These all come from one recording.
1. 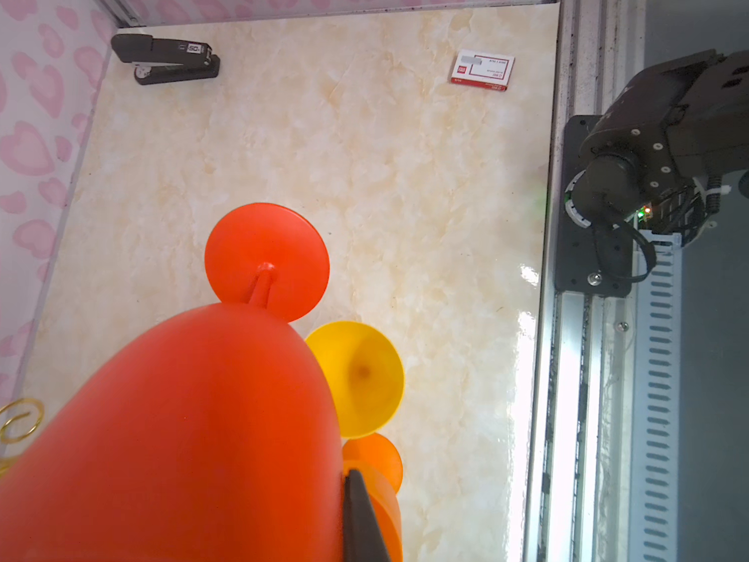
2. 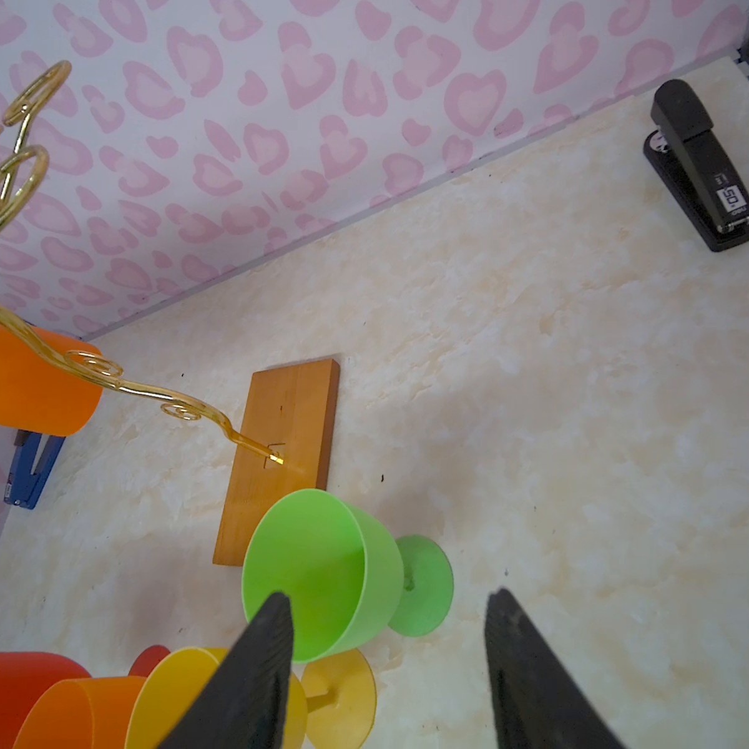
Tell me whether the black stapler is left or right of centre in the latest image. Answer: right
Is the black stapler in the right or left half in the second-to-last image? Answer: left
